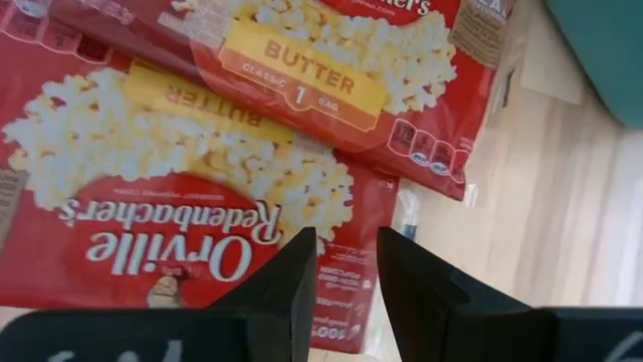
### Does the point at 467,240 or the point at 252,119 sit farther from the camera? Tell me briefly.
The point at 467,240 is the more distant one.

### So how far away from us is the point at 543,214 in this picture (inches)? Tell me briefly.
That's 6.8 inches.

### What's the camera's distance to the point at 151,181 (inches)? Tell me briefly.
I'd estimate 4.5 inches.

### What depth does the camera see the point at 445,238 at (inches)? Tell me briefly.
Roughly 6.3 inches from the viewpoint.

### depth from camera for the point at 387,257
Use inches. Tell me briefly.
3.6 inches or so.

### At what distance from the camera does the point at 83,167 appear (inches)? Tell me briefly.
It's 4.3 inches away.

